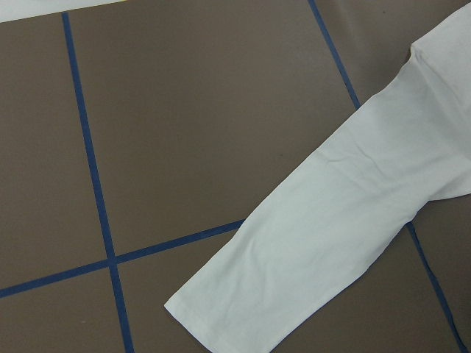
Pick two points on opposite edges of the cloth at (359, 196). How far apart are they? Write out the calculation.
Physical size ≈ 15.8 cm
Endpoints: (313, 152), (397, 232)
Size in pixels = sqrt((397 - 313)^2 + (232 - 152)^2) = 116 px
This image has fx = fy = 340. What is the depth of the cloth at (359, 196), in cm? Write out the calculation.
Depth = focal length * physical size / size in pixels = 340 * 15.8 / 116 = 46.3 cm
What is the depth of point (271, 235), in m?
0.46
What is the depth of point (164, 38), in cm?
53.7
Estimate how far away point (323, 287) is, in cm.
44.4
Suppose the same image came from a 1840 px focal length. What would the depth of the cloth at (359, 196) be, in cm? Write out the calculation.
Depth = focal length * physical size / size in pixels = 1840 * 15.8 / 116 = 250.6 cm
